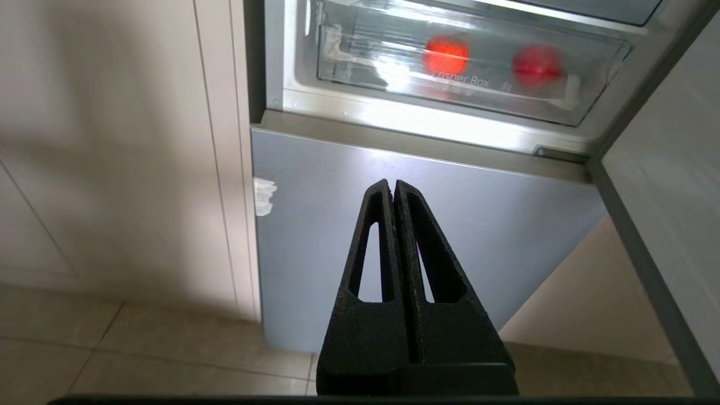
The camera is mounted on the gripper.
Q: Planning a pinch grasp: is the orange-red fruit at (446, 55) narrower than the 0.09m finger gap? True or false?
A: true
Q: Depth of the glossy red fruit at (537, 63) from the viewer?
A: 0.567m
